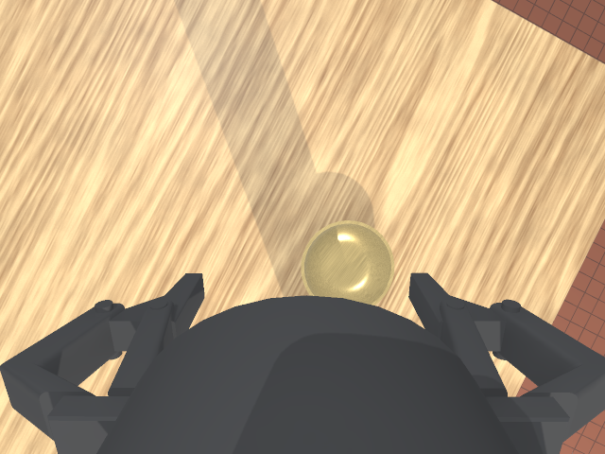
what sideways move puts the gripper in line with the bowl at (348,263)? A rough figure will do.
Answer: Right 0.04 m.
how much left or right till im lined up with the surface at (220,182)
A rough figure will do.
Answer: Left 0.08 m.
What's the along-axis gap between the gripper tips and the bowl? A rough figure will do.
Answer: About 0.22 m.
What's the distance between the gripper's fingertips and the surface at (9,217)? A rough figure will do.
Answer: About 0.36 m.
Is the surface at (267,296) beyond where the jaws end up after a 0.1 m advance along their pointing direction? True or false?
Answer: True.
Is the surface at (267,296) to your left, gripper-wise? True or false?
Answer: True.
